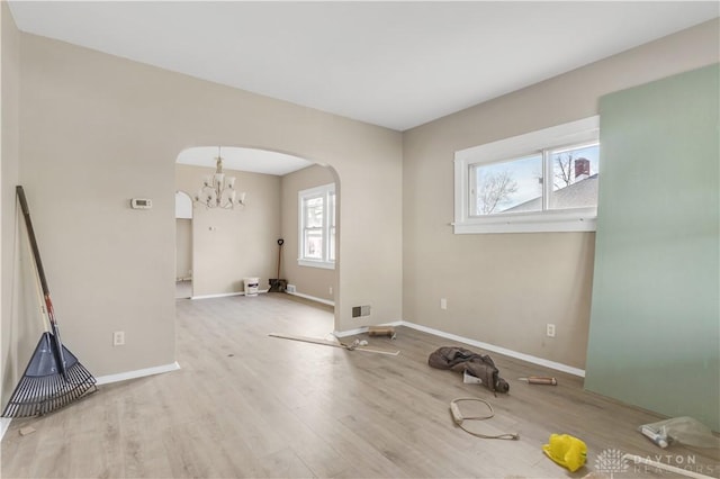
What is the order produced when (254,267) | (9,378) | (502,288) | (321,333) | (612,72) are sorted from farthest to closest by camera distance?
(254,267) > (321,333) > (502,288) > (612,72) > (9,378)

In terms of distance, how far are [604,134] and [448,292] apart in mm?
2315

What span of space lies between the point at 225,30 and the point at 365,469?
120 inches

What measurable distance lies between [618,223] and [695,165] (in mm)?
586

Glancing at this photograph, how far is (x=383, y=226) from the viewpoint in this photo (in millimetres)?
4766

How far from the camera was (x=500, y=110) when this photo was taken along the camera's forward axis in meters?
3.75

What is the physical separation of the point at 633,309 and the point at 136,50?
4450mm

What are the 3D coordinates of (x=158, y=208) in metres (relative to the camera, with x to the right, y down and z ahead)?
(-1.82, -0.28, 3.09)

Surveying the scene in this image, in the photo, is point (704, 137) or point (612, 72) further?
point (612, 72)

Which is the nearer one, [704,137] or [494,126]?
[704,137]

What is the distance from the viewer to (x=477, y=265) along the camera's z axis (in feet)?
13.0

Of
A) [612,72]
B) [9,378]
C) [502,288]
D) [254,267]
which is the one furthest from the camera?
[254,267]

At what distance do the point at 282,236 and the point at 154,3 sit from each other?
620 centimetres

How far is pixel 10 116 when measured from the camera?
2354 millimetres

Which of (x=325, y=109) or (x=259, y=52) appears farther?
(x=325, y=109)

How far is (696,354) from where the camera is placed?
2322 mm

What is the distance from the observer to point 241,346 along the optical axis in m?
3.88

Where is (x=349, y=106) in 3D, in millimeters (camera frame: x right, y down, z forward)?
(-125, -1562, 4031)

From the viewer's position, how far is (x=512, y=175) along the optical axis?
3789 mm

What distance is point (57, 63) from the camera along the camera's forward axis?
2693 mm

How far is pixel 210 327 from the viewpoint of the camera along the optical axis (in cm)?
472

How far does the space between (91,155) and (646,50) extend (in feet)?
14.8

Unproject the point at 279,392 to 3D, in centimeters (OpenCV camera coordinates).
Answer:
(-64, 122, 274)
